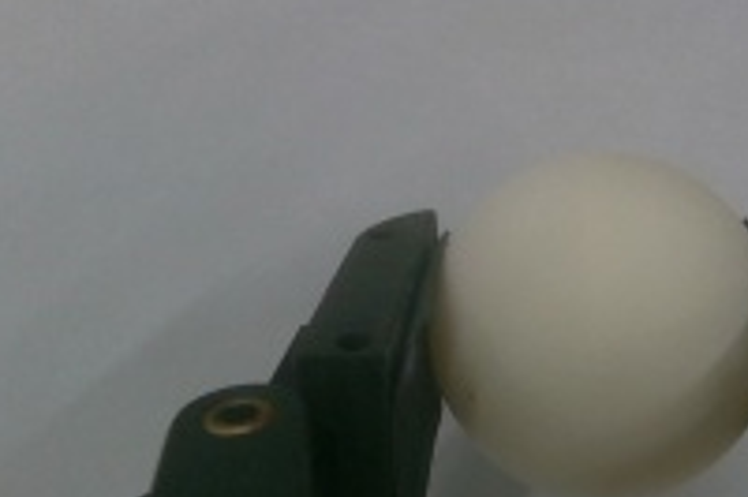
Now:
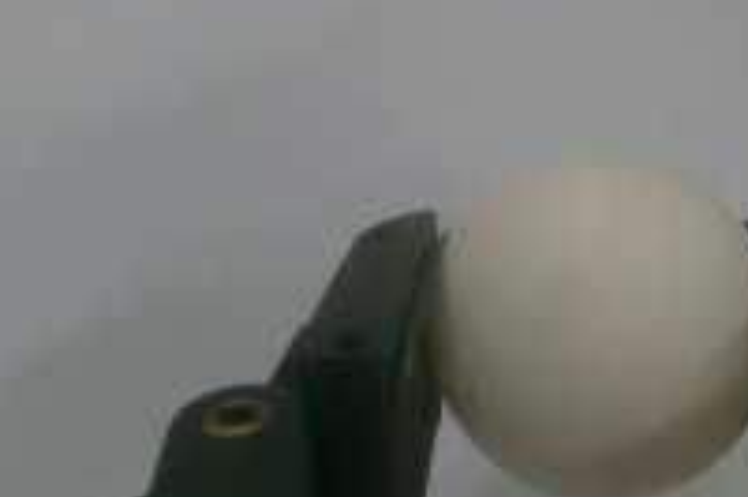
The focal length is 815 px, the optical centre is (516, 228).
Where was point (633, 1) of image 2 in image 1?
[261, 69]
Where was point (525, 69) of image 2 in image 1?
[47, 233]
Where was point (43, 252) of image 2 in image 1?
out of view
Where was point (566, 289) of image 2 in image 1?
moved
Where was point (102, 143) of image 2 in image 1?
out of view
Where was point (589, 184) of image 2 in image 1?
moved
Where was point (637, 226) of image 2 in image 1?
moved
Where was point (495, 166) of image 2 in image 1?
out of view
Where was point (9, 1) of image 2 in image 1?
out of view
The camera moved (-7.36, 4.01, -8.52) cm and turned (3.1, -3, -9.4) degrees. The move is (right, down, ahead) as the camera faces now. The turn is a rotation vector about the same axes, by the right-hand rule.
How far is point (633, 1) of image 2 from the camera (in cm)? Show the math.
Match in image 1: (261, 69)
Lens distortion: small
Without the rotation = (261, 69) rotated by (-3.1, 3, 9.4) degrees = (334, 81)
Disparity in x = 334 - 633 = -299 px
Pixels from centre = 334 - 516 = -182 px
Depth = (focal length * move right - pixels from centre * move ahead) / disparity = (815 * (-7.36) - (-182) * (-8.52)) / (-299) = (-5998.4 - 1550.64) / (-299) = -7549.04 / (-299) = 25.2 cm
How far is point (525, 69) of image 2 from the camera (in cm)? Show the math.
Match in image 1: (47, 233)
Lens distortion: small
Without the rotation = (47, 233) rotated by (-3.1, 3, 9.4) degrees = (104, 205)
Disparity in x = 104 - 525 = -421 px
Pixels from centre = 104 - 516 = -412 px
Depth = (focal length * move right - pixels from centre * move ahead) / disparity = (815 * (-7.36) - (-412) * (-8.52)) / (-421) = (-5998.4 - 3510.24) / (-421) = -9508.64 / (-421) = 22.6 cm
